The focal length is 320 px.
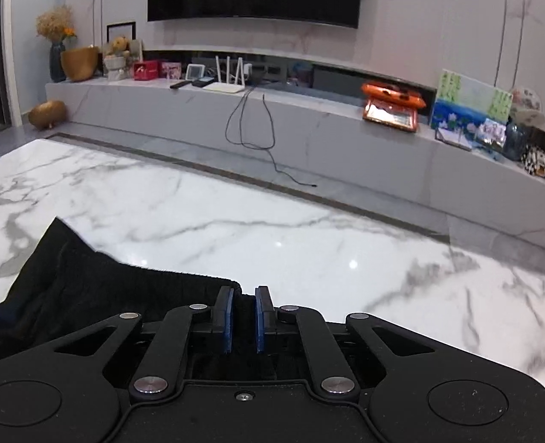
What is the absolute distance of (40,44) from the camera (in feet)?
5.64

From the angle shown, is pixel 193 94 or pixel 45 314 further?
pixel 193 94

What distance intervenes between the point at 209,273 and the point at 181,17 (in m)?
1.64

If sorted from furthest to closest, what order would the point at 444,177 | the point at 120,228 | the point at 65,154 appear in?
the point at 444,177 > the point at 65,154 > the point at 120,228

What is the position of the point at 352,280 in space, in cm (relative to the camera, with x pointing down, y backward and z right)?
(6.0, -32.2, 8.3)

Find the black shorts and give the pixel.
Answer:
[110,293]

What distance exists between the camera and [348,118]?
1237mm

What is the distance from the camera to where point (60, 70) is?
5.904ft

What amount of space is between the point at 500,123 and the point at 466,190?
0.37 m

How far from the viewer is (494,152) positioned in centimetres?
111.3

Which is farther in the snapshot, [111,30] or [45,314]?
[111,30]

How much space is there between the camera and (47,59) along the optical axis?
1841 millimetres

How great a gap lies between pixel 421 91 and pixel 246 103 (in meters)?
0.82

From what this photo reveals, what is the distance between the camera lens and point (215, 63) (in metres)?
1.57

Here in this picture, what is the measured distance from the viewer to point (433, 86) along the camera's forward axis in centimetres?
124.4

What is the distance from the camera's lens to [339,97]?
1454 mm

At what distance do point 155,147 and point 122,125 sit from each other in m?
0.38

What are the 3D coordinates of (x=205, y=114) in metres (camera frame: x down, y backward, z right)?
(-0.522, -1.477, -0.321)
